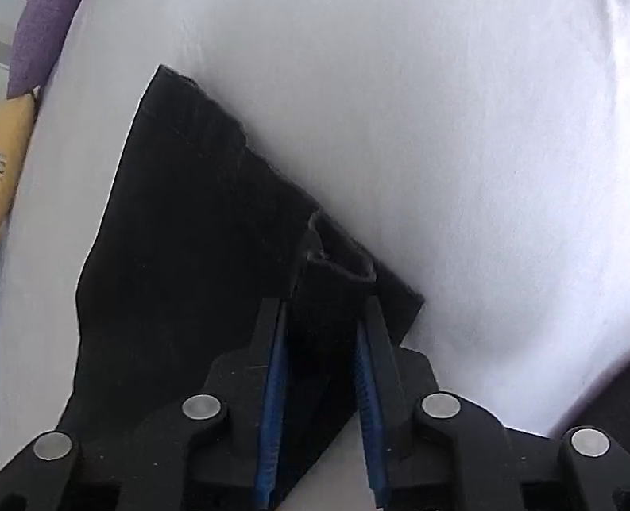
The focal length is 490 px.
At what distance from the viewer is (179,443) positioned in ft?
0.238

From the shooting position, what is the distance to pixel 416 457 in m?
0.075

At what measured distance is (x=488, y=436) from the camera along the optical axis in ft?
0.237

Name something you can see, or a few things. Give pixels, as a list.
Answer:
- pants [173, 232]

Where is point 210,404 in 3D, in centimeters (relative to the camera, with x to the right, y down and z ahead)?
(-1.8, 2.6, 8.2)

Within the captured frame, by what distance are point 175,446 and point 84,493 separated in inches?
0.70

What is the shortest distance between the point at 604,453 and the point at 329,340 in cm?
7.4

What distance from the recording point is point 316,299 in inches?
4.75

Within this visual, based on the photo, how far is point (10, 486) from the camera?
0.059 meters

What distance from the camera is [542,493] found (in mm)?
68

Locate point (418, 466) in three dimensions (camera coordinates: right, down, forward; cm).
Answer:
(1.6, 3.4, 7.4)

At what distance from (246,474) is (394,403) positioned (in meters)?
0.029

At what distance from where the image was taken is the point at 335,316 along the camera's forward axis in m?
0.122

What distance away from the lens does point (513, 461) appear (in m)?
0.066

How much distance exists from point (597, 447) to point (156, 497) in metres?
0.068
